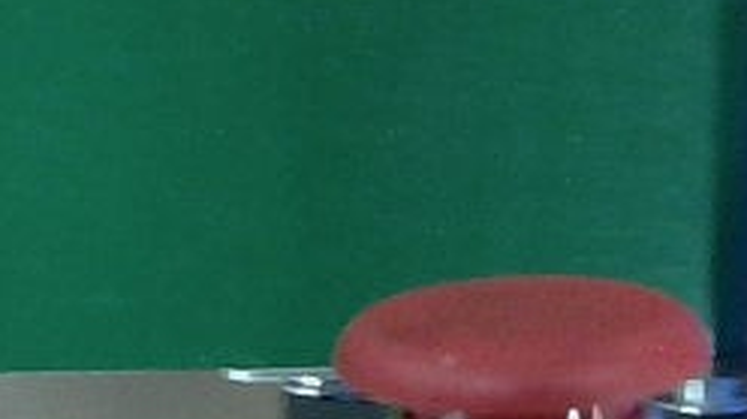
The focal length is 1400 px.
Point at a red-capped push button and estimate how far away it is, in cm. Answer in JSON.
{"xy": [504, 366], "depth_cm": 14.2}
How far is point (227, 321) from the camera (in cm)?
34.1
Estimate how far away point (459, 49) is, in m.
0.342
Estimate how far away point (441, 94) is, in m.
0.343
